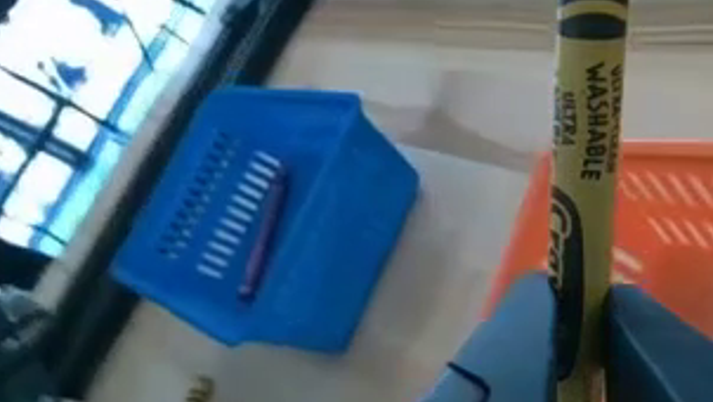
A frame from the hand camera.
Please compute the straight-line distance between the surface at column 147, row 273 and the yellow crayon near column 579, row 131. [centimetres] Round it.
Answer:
37
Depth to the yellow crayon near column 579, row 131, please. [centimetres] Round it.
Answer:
9
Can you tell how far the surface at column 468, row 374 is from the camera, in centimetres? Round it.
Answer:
8
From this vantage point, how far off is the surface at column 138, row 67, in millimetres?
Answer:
3517
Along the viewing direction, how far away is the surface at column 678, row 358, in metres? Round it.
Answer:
0.08
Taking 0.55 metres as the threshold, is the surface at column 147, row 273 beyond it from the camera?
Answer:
no
